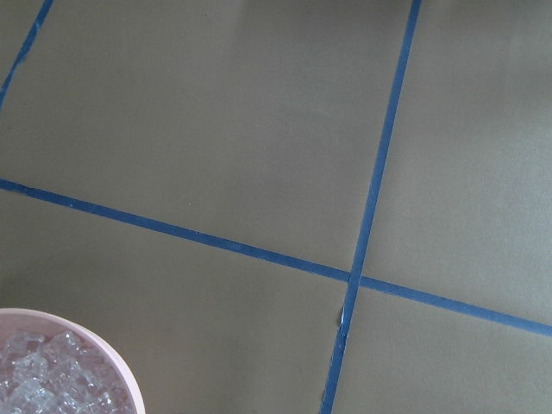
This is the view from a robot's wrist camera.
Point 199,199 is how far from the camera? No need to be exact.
The camera is 40 cm from point 199,199.
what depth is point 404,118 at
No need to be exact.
Estimated at 43 cm.
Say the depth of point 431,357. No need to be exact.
38 cm or so.
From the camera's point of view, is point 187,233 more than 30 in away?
No
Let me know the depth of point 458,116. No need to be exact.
43 cm from the camera.
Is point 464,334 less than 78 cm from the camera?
Yes
